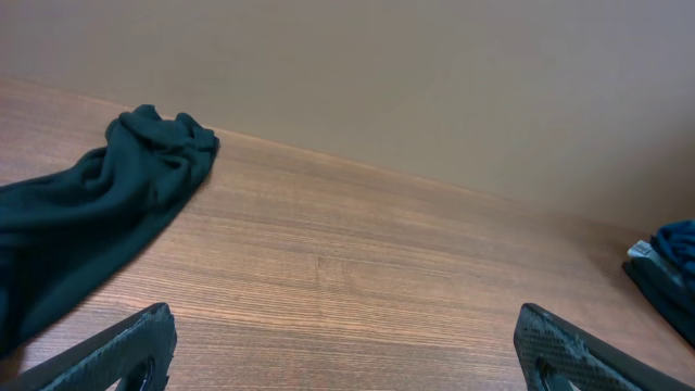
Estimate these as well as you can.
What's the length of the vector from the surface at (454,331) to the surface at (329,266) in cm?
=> 14.5 centimeters.
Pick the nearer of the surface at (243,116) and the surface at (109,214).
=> The surface at (109,214).
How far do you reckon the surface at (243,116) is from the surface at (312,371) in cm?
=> 43.2 centimeters.
